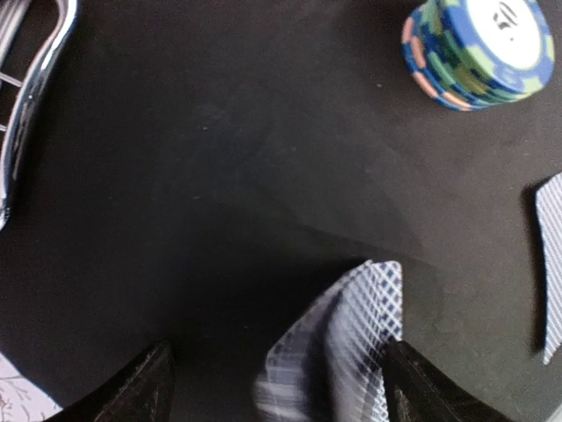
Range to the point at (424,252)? Roughly 8.9 centimetres
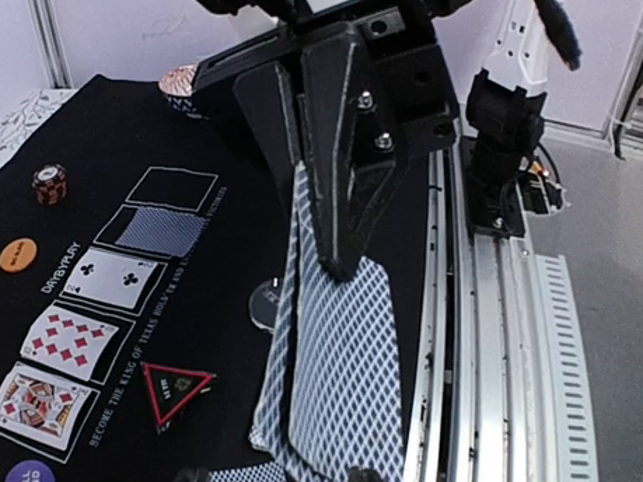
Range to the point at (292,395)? Roughly 10.2 centimetres
